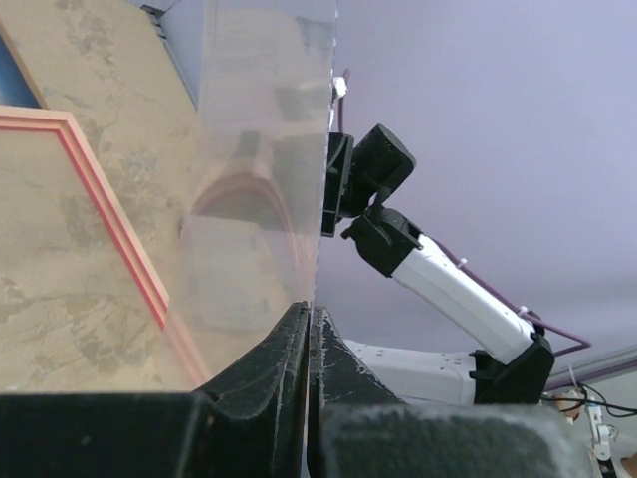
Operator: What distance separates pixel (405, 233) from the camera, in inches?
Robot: 19.6 inches from the camera.
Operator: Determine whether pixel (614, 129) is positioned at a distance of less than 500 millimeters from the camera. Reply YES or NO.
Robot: NO.
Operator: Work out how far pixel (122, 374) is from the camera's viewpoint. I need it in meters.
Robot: It's roughly 0.493 meters from the lens.
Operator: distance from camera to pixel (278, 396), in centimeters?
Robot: Depth: 7.4 centimeters.
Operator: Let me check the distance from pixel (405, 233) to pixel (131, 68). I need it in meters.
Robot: About 0.584 meters.
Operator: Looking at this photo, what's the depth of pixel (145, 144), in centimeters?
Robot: It's roughly 70.2 centimeters from the lens.
